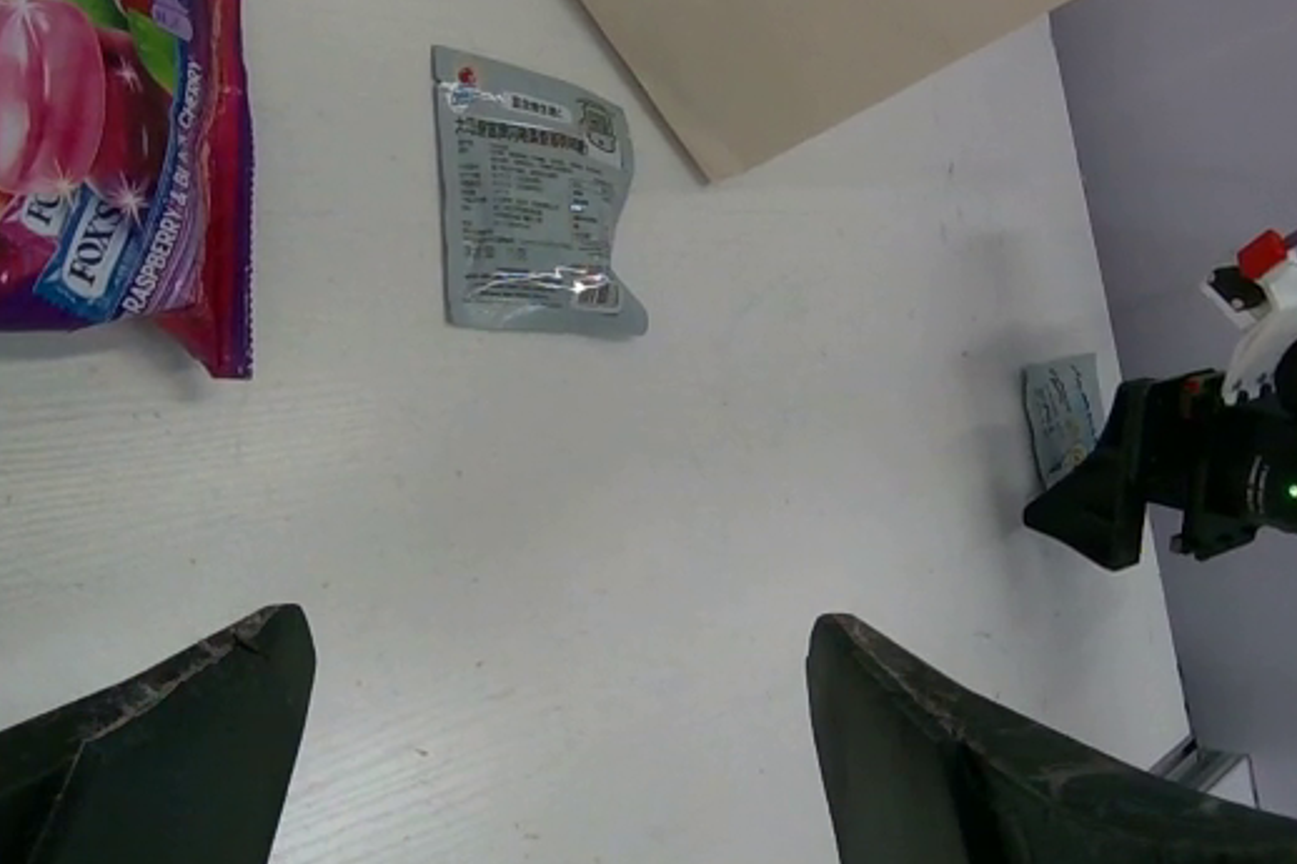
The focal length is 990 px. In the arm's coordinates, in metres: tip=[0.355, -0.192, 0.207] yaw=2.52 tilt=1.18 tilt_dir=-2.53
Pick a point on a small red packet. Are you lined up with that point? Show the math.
Small red packet: pixel (33, 118)
Where the gripper would land, going straight down: (187, 662)
Offset right in the image ≈ -0.060 m
Offset up in the image ≈ 0.137 m
Image right, in the arm's axes = (cos(yaw), sin(yaw)) = (cos(2.52), sin(2.52)) = (-0.813, 0.582)
Image up, in the arm's axes = (-sin(yaw), cos(yaw)) = (-0.582, -0.813)
Move = offset right × image right + offset up × image up = -0.060 × (-0.813, 0.582) + 0.137 × (-0.582, -0.813) = (-0.031, -0.146) m
Goal = tip + move = (0.355, -0.192) + (-0.031, -0.146) = (0.324, -0.338) m
Distance to move = √((-0.031)² + (-0.146)²) = 0.149 m
Lined up (within 0.02 m)? 0.149 ≥ 0.02, so no
